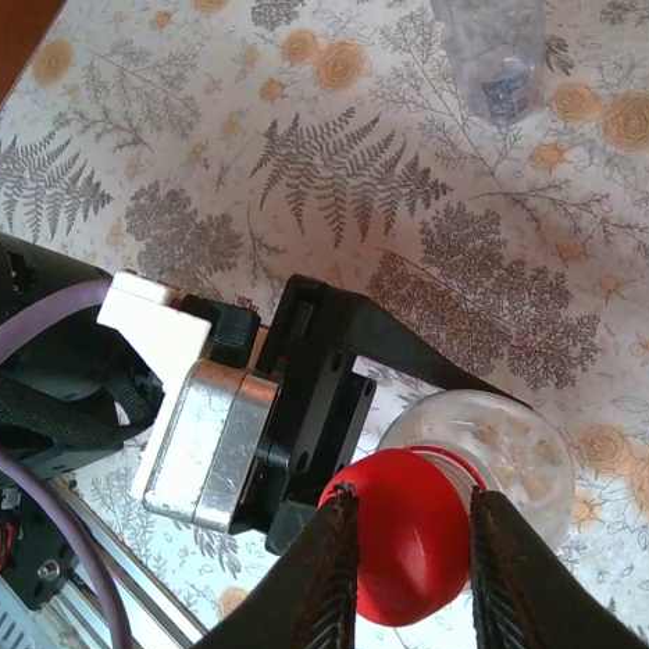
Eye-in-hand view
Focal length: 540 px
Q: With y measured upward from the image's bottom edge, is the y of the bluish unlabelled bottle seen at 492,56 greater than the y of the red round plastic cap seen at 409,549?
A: yes
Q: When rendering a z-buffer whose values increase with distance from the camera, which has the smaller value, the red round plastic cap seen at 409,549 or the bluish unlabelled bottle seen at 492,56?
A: the red round plastic cap
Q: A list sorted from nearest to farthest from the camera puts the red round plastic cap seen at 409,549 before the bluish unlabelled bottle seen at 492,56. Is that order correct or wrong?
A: correct
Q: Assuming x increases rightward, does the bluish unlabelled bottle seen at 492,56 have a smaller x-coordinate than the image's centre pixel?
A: no
